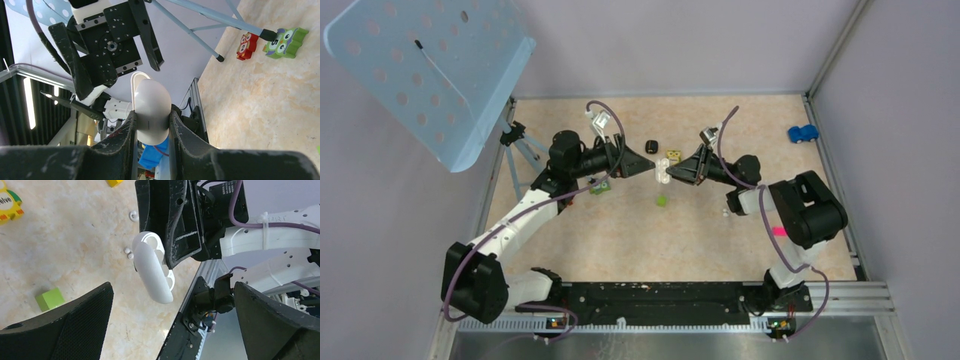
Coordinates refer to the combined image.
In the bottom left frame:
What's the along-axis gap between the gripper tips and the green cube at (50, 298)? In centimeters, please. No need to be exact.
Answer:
Around 7 cm
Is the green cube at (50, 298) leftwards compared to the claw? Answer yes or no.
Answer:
Yes
